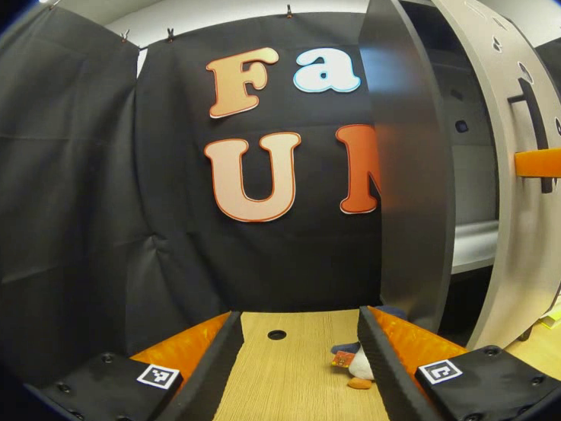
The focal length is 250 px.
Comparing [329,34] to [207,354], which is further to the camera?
[329,34]

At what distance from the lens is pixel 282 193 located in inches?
30.46

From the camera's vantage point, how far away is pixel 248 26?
29.96 inches

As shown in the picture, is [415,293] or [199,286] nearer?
[415,293]

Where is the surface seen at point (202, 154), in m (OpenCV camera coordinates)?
(-0.275, -0.222, 0.805)

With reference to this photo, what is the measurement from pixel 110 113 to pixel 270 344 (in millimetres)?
979

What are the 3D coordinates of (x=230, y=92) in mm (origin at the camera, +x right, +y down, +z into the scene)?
(-188, -482, 774)

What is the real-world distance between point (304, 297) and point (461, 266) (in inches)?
24.22

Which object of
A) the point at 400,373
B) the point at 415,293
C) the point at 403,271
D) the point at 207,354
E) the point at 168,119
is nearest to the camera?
the point at 400,373

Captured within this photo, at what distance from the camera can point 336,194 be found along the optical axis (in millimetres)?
743

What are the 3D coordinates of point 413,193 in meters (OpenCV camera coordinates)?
(0.235, -0.033, 0.384)

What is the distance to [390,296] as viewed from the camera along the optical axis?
1.713 feet

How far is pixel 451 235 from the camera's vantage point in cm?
27.2

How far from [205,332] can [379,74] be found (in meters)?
0.616

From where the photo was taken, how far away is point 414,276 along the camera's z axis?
0.386m

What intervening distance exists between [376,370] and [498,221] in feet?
2.214

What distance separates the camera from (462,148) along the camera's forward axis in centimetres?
51.0

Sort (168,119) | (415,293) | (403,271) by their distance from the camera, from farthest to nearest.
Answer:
1. (168,119)
2. (403,271)
3. (415,293)

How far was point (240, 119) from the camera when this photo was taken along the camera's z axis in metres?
0.775

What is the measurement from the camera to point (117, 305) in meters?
0.579

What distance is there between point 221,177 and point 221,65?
51.4 cm

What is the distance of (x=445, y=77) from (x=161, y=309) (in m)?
1.270

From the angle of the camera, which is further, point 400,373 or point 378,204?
point 378,204
